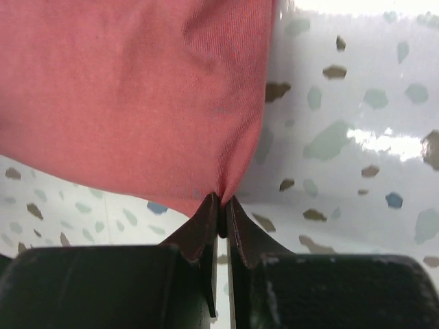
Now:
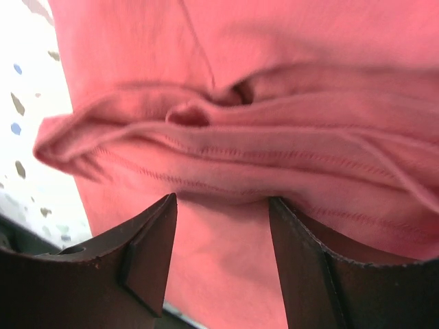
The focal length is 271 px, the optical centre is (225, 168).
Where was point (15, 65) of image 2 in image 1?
out of view
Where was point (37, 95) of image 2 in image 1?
out of view
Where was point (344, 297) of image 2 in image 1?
on the gripper
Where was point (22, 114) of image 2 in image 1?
out of view
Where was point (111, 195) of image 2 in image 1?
out of view
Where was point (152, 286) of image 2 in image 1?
on the gripper
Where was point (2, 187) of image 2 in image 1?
out of view
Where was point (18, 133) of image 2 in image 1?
out of view
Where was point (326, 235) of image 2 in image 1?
on the gripper
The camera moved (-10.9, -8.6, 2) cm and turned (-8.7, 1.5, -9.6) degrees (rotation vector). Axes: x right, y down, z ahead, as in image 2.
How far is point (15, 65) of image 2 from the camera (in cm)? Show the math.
Same point in image 1: out of view, so can't triangulate
Estimated depth ≈ 18.7 cm
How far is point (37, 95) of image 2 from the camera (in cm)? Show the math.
Same point in image 1: out of view, so can't triangulate
Estimated depth ≈ 19.2 cm
